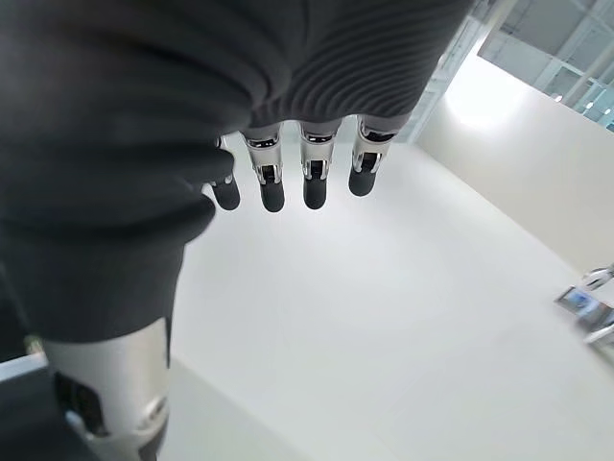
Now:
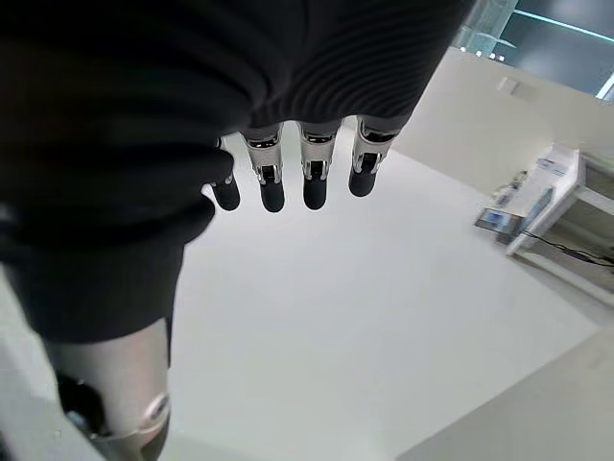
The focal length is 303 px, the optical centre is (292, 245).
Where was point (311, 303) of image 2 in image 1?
[367, 336]
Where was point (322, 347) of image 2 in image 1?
[369, 378]
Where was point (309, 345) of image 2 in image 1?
[358, 372]
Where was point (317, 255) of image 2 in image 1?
[382, 294]
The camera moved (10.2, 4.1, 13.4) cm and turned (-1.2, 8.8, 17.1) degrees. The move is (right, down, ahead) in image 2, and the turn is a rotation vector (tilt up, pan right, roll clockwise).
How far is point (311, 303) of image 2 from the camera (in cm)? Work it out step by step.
Same point in image 1: (367, 336)
Lens distortion: small
Corrected for the turn = (367, 336) rotated by (1.2, -8.8, -17.1) degrees = (341, 308)
Shift in x = 341 − 311 = 30 px
Pixels from centre = 341 − 292 = 49 px
Depth = (focal length × move right − pixels from centre × move ahead) / shift = (303 × 10.2 − 49 × 13.4) / 30 = (3090.6 − 656.6) / 30 = 2434 / 30 = 81.1 cm
